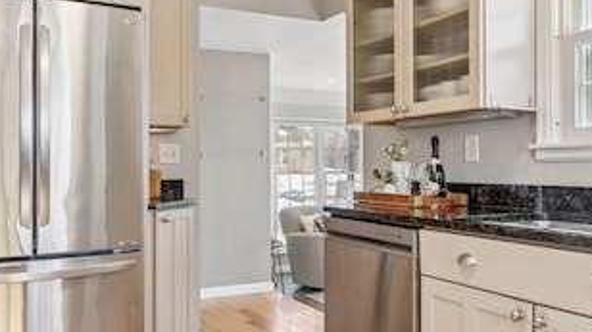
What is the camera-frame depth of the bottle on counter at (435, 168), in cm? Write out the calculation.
Edges: (433, 135), (438, 195)
True size across the view ≈ 28.1 cm
Size in the image = sqrt((438 - 433)^2 + (195 - 135)^2) = 60 px
Focal length ≈ 570 px
Distance from the camera = focal length * true size / size in the image = 570 * 28.1 / 60 = 266.9 cm
